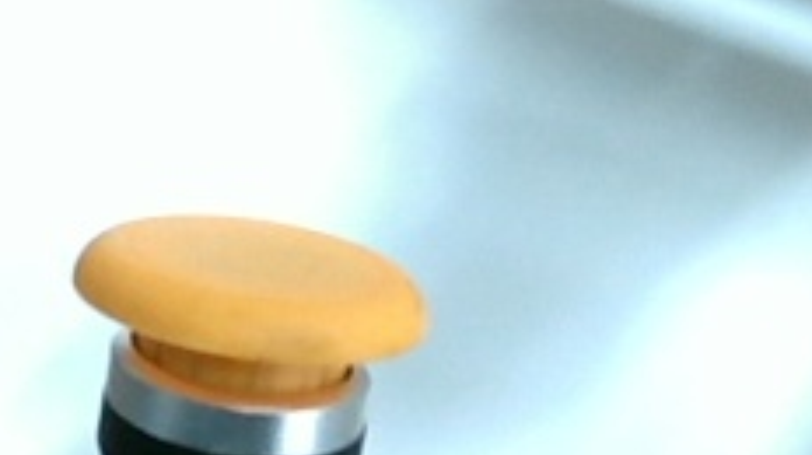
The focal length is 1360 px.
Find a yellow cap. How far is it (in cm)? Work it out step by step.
Location: (257, 313)
Edge pixels: (99, 308), (425, 308)
Apparent size = 425 - 99 = 326 px
Real size ≈ 3.5 cm
Distance = focal length * real size / apparent size = 1360 * 3.5 / 326 = 14.6 cm
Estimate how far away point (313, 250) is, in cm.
15.7
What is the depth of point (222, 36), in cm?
21.4
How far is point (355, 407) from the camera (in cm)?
14.4
